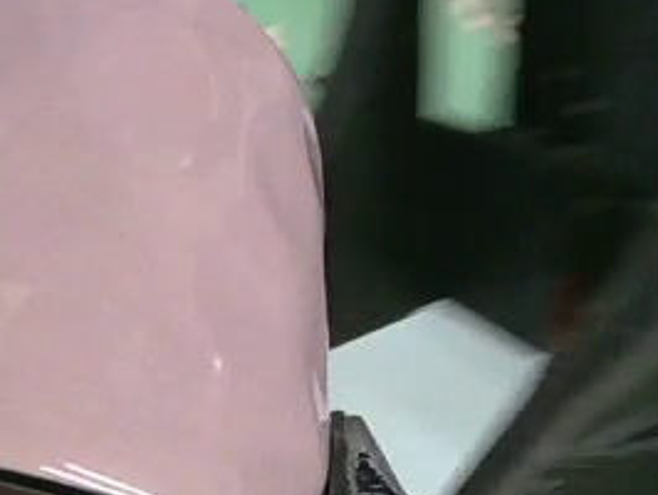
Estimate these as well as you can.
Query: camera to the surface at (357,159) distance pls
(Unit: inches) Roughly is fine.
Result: 9 in
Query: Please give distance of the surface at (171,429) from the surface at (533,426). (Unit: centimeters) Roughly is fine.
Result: 7 cm
